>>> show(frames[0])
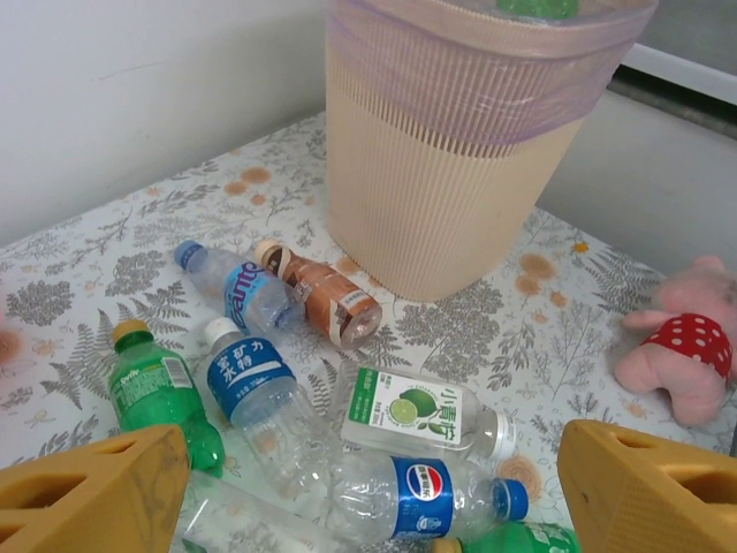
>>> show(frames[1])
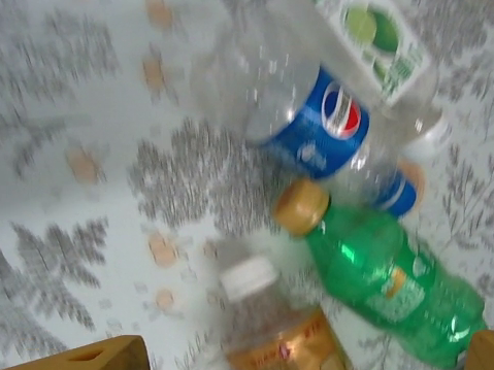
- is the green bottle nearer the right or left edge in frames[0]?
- Right
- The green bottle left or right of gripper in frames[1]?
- Right
